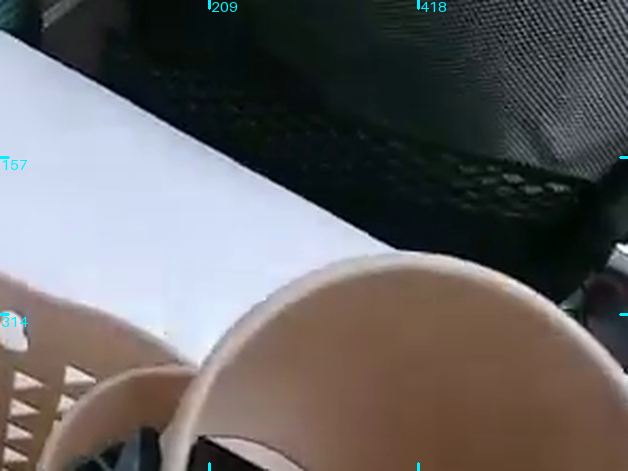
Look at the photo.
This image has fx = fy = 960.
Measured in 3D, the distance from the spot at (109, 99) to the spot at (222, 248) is 0.106m.
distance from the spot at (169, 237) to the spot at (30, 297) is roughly 0.193m
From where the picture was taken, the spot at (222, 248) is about 0.466m away.
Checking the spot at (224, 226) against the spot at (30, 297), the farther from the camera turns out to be the spot at (224, 226).
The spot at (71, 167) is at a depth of 0.467m.
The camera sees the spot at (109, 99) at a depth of 0.502m.
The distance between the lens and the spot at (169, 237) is 0.460m.
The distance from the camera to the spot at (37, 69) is 0.500m.
